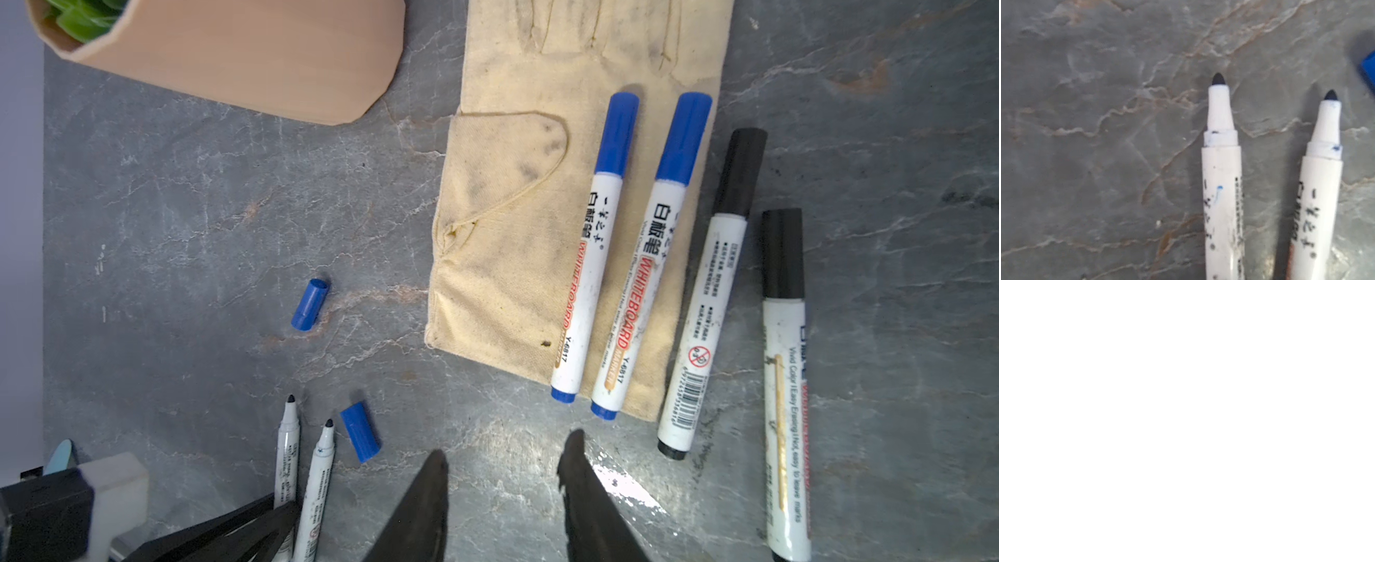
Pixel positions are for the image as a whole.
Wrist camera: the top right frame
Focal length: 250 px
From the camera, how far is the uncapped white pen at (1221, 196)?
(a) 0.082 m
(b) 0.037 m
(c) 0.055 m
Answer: (a)
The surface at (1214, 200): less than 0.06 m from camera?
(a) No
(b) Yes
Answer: (a)
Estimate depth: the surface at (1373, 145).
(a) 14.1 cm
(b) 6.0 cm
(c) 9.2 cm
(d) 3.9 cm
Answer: (c)
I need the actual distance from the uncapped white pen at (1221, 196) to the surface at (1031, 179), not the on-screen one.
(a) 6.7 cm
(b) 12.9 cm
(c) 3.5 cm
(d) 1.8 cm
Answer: (a)
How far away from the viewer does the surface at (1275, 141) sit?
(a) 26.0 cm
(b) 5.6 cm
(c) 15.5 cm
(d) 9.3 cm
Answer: (d)
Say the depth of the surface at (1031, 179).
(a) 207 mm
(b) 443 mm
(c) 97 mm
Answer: (c)
